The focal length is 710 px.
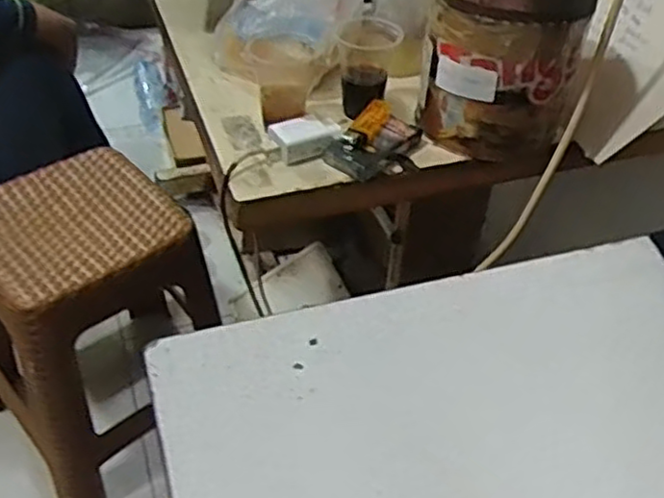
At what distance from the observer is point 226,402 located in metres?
0.474

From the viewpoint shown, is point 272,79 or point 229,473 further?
point 272,79

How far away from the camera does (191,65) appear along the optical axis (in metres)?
0.859

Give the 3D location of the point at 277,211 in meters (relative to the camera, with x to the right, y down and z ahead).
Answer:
(-0.054, -0.037, 0.705)

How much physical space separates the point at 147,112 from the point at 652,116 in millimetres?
1518

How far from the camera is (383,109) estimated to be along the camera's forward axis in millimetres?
748

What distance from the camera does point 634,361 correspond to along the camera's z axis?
52.3 centimetres

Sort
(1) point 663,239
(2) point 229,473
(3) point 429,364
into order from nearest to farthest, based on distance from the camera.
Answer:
(2) point 229,473 → (3) point 429,364 → (1) point 663,239

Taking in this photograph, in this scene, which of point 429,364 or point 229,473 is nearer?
point 229,473

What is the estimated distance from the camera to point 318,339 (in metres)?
0.521

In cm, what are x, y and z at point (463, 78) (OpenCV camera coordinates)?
(12.4, -16.2, 67.7)

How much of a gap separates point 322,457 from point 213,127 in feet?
1.444

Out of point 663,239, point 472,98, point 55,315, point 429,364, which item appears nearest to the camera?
point 429,364

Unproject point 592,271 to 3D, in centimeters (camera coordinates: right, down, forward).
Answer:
(21.4, 1.9, 59.0)

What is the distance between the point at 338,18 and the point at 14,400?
0.925 m

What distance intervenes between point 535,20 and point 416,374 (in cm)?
33.6

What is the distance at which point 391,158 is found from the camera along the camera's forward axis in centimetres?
70.8

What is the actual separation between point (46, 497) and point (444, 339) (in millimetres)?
935

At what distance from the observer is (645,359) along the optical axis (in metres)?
0.525

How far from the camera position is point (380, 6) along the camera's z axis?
31.96 inches

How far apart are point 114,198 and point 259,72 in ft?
1.662

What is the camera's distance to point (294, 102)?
0.730 metres

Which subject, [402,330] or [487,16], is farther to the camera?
[487,16]
